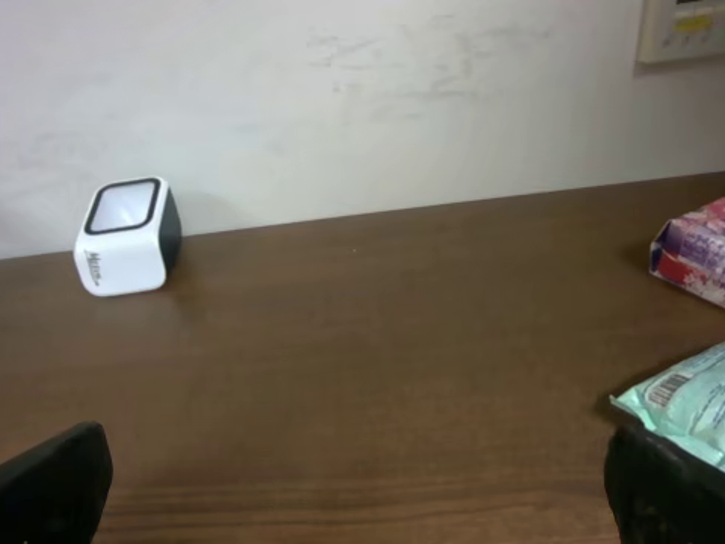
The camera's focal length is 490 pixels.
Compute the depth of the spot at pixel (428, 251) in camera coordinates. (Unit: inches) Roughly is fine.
20 inches

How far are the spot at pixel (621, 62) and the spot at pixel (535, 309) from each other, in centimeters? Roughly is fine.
34 centimeters

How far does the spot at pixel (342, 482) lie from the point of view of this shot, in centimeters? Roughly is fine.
29 centimeters

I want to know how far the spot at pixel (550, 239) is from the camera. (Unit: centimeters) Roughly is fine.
51 centimeters

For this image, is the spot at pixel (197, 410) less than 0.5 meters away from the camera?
yes

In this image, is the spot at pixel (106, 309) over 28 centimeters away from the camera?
yes

